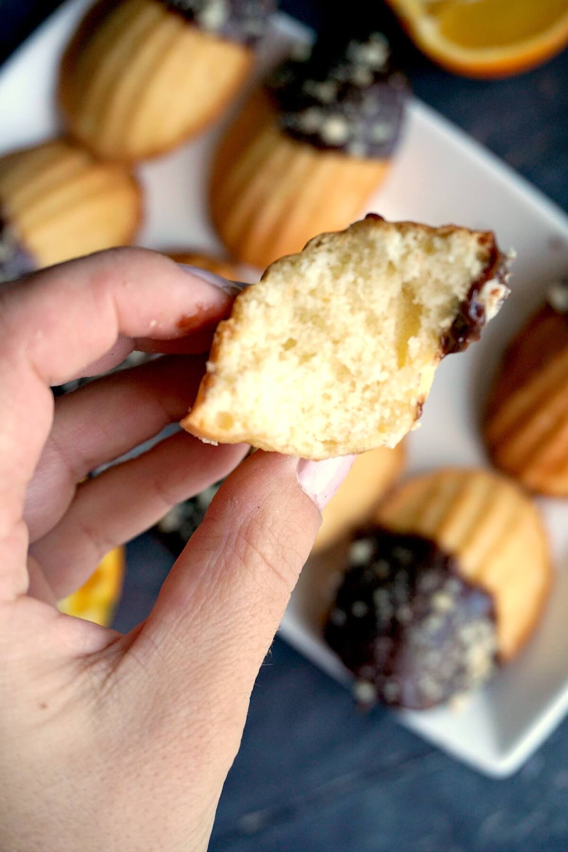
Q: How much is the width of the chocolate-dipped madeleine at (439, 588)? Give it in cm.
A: about 5.3 centimetres
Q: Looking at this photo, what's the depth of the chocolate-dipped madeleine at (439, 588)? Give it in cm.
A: about 30.1 centimetres
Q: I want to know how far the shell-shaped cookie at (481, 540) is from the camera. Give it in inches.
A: about 12.2 inches
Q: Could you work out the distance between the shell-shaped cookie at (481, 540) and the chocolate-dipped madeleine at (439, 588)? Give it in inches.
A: about 0.8 inches
